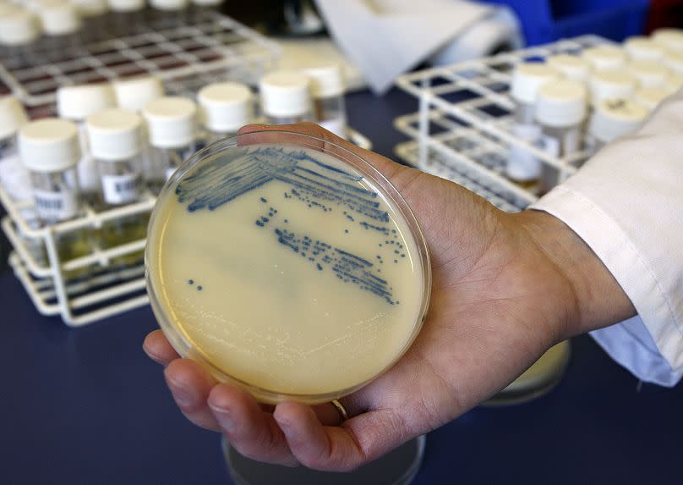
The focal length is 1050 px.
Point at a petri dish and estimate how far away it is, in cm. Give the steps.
Pixel: (287, 266)
Edges: (158, 197), (414, 334)
Size in the image = √((414 − 158)² + (334 − 197)²) = 290 px
True size ≈ 10.2 cm
Depth = focal length × true size / size in the image = 1050 × 10.2 / 290 = 36.9 cm
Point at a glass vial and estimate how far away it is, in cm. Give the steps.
Pixel: (56, 183)
Edges: (42, 120), (74, 278)
Size in the image = √((74 − 42)² + (278 − 120)²) = 161 px
True size ≈ 7.2 cm
Depth = focal length × true size / size in the image = 1050 × 7.2 / 161 = 47.0 cm
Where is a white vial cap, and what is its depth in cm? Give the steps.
Pixel: (49, 145)
Edges: (19, 146), (79, 144)
Size in the image = √((79 − 19)² + (146 − 144)²) = 60 px
True size ≈ 2.6 cm
Depth = focal length × true size / size in the image = 1050 × 2.6 / 60 = 45.5 cm
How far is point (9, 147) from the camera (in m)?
0.524
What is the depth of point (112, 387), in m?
0.448
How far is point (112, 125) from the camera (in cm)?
47.5
